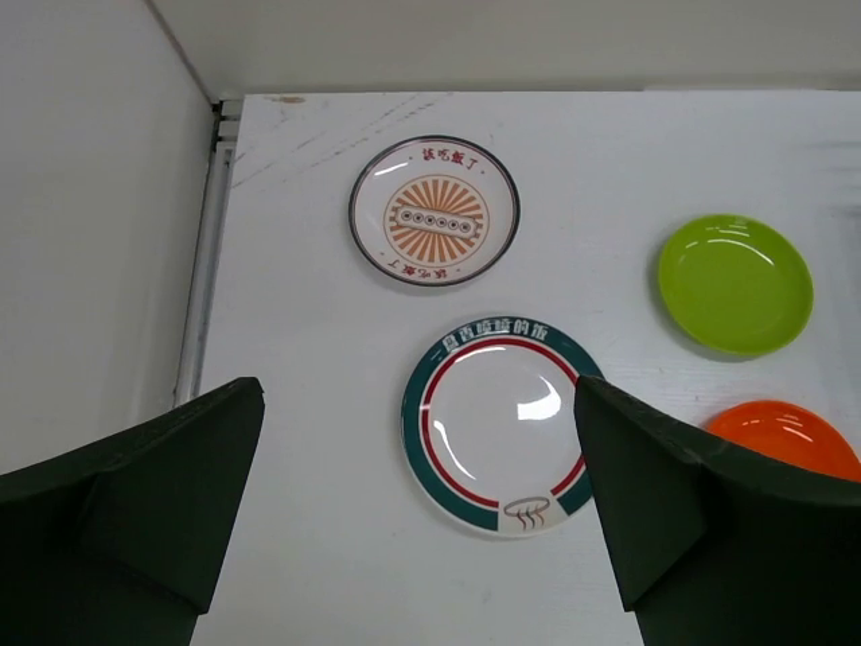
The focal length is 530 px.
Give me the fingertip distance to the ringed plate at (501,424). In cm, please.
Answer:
approximately 35.6 cm
